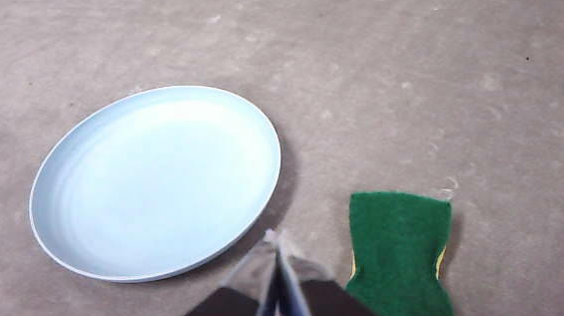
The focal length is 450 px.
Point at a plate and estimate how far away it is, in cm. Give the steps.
Location: (163, 177)
Opposite edges: (38, 242), (271, 126)
Apparent size = √((271 − 38)² + (242 − 126)²) = 260 px
True size ≈ 19.9 cm
Distance = focal length × true size / apparent size = 450 × 19.9 / 260 = 34.4 cm
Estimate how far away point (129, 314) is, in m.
0.308
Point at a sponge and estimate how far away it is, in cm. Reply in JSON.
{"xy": [400, 230], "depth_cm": 28.8}
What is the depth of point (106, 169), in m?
0.395
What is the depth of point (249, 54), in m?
0.495
